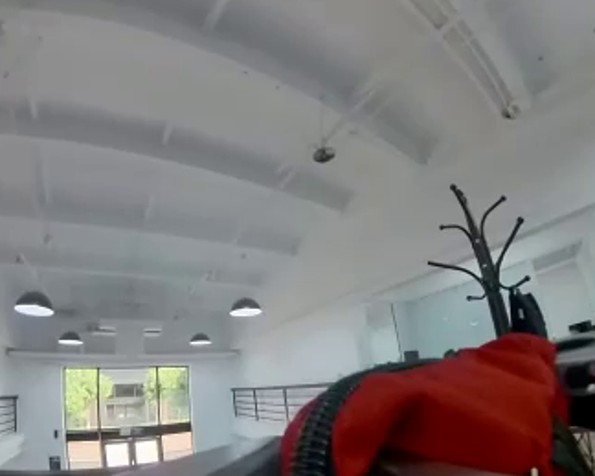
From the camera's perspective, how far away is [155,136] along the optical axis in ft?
13.333

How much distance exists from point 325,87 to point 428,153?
91.00 inches

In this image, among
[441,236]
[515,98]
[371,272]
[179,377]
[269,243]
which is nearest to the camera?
[515,98]

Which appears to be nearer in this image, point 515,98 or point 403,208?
point 515,98

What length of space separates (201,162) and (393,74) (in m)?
3.176

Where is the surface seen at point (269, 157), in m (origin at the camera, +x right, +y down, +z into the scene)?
(-0.487, -1.405, 4.814)

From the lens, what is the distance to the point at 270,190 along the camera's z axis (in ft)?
17.855

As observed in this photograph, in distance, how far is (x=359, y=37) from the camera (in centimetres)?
303.5

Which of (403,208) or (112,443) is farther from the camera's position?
(112,443)

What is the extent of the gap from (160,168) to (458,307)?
703.5 cm

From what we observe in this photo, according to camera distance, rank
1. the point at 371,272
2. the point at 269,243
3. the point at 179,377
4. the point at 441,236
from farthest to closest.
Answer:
the point at 179,377 > the point at 269,243 > the point at 371,272 > the point at 441,236

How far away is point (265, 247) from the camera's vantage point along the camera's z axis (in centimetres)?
693.8

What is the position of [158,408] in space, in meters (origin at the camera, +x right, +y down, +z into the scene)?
(-5.537, 6.493, 8.818)

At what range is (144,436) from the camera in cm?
813.4

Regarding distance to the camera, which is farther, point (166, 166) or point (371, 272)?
point (371, 272)

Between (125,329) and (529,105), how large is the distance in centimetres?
1088.8

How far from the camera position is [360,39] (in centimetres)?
305.7

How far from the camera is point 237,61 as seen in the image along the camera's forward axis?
2.979m

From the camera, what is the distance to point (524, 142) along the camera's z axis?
3.411 meters

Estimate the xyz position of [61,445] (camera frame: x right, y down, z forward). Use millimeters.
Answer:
(-8779, 7075, 6401)

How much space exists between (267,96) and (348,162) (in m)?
1.967

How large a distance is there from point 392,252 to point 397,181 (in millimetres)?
1408

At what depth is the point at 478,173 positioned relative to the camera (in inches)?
157.40
